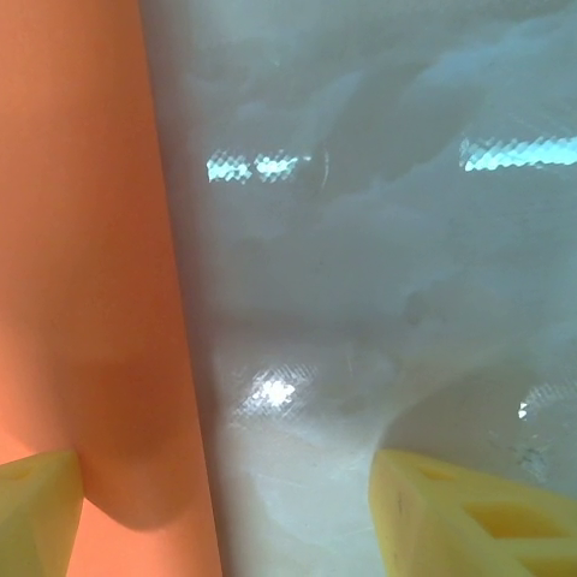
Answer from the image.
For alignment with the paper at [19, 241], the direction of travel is left.
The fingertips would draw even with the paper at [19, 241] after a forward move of 2 cm.
